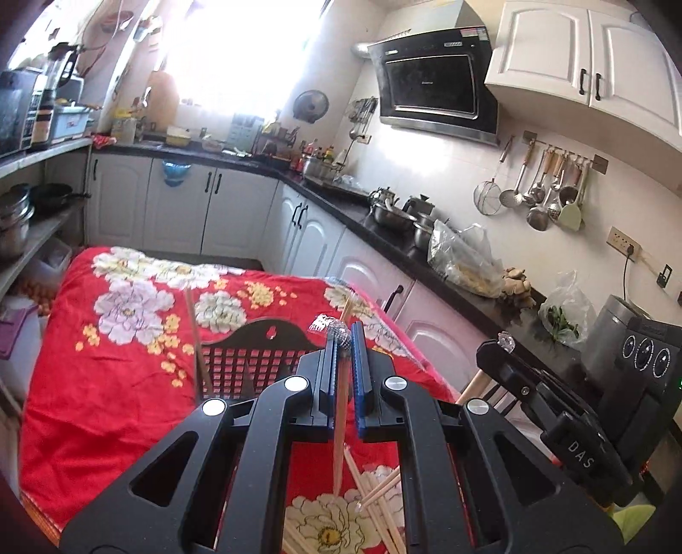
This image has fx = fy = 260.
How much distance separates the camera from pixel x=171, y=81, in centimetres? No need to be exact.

roughly 125 cm

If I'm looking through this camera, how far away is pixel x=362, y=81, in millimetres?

roughly 1872 mm

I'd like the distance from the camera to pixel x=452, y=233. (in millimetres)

roughly 661 mm

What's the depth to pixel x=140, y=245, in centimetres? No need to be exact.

roughly 130 cm

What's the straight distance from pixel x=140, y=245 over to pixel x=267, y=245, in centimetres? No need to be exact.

roughly 87 cm

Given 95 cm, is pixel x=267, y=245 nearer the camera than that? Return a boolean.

false

